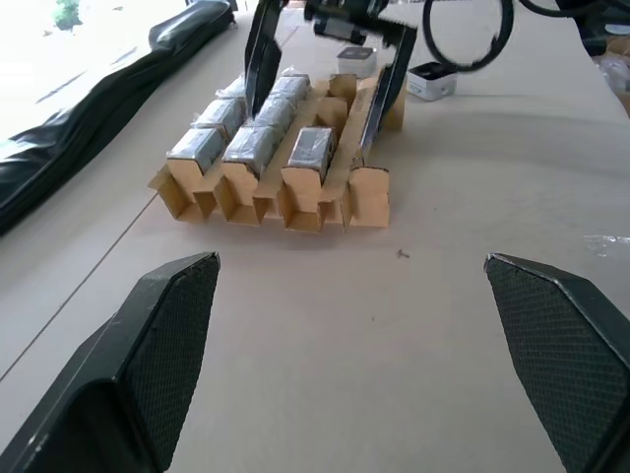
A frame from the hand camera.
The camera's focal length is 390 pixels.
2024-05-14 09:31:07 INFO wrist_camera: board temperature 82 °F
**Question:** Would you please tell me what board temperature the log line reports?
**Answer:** The log line reports a board temperature of 82 °F.

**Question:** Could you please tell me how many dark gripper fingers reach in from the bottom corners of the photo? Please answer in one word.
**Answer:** Two

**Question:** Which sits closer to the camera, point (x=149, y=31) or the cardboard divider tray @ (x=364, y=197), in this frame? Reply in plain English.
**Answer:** Of point (x=149, y=31) and the cardboard divider tray @ (x=364, y=197), nearest the camera position is the cardboard divider tray @ (x=364, y=197).

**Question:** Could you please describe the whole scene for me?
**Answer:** A pale work surface holds a brown cardboard tray with dividers, and several small boxes with shiny tops sit in it. Another dark robotic arm or gripper reaches over the tray, and a couple of small boxes lie on the surface behind it. Two dark, textured gripper fingers frame the view in the foreground, and black plastic-like material lies along the left side.

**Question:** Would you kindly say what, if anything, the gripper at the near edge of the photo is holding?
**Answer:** Nothing, its jaws are empty.

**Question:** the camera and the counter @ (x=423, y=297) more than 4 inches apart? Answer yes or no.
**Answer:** Yes

